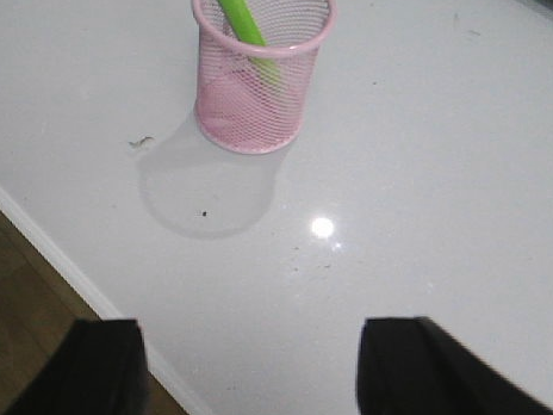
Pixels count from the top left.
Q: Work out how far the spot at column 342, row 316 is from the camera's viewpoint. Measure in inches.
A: 14.4 inches
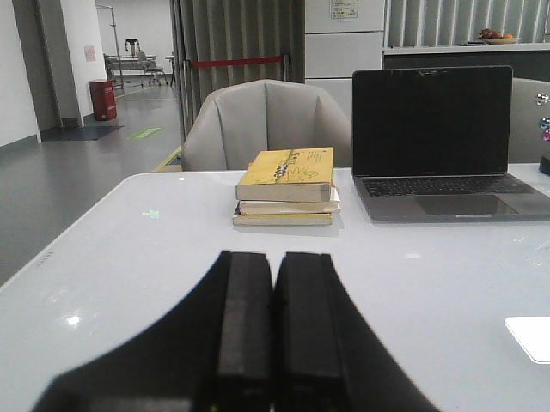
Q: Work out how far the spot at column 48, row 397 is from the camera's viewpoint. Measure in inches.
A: 2.4 inches
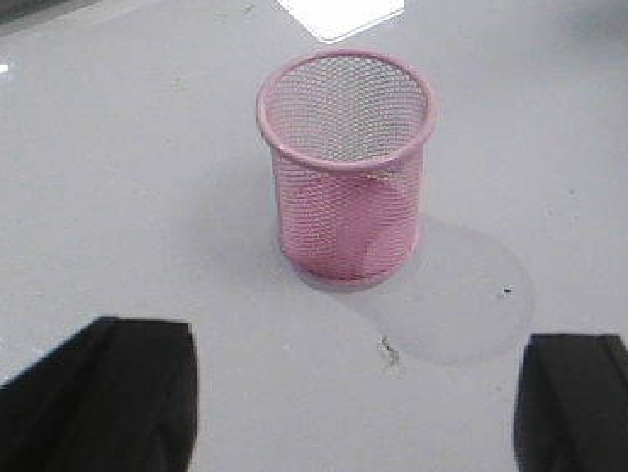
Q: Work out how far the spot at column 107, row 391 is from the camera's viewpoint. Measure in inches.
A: 3.9 inches
